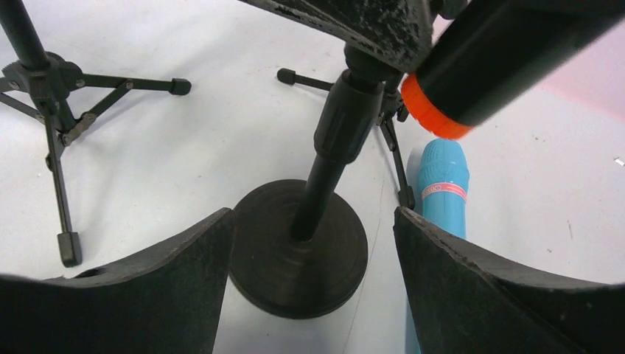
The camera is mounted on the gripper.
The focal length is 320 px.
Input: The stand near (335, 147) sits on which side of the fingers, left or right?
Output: Right, no doubt.
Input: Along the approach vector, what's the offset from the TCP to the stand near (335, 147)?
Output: Around 2.6 cm forward.
